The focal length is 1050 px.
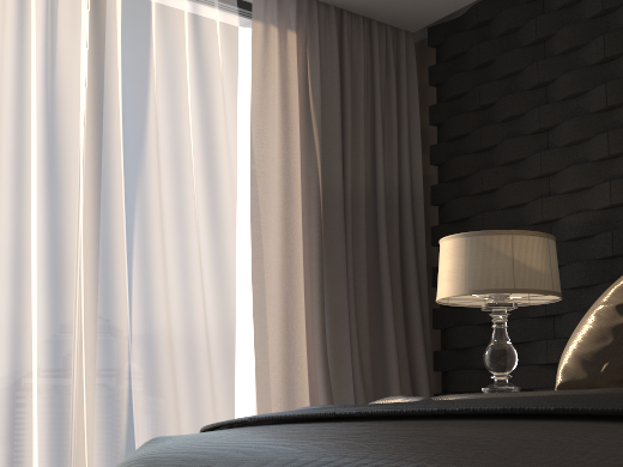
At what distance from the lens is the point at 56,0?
411 cm

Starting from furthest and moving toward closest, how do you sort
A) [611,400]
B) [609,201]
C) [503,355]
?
1. [609,201]
2. [503,355]
3. [611,400]

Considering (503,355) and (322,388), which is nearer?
(503,355)

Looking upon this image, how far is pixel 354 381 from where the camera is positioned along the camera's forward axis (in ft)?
15.3

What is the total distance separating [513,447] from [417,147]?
3.93 meters

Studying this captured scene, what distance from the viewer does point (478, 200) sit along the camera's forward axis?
4781mm

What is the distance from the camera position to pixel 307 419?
224 cm

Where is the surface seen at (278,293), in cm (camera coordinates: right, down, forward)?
(-14, 26, 458)

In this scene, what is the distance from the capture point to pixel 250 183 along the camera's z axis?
4574 mm

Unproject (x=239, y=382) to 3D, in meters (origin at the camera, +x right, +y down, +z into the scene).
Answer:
(-0.30, 0.62, 4.43)

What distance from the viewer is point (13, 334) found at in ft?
12.6

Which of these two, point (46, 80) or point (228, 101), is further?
point (228, 101)

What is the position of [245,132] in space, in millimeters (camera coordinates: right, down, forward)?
(-278, -434, 4623)

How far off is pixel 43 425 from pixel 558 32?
2555 millimetres

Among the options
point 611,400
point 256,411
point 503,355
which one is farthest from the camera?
point 256,411

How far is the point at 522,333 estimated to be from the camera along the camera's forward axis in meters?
4.39

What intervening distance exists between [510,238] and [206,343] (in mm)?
1382

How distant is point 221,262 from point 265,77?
2.79 ft

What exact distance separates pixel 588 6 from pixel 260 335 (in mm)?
1933

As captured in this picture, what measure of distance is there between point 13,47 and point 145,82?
1.71 feet

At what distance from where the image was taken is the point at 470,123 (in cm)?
487

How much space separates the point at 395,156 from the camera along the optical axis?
16.7 feet

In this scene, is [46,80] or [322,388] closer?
[46,80]
